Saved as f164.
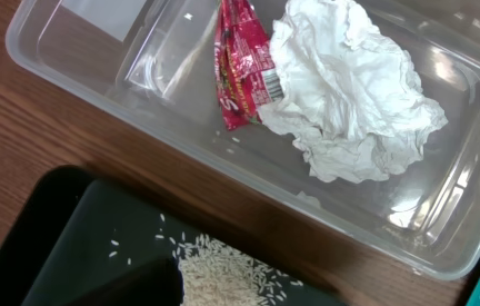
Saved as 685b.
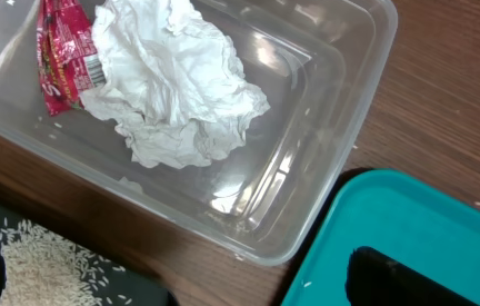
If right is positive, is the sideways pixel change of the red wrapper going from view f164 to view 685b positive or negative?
Negative.
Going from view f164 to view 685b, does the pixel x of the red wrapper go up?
No.
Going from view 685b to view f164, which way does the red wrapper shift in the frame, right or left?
Right.
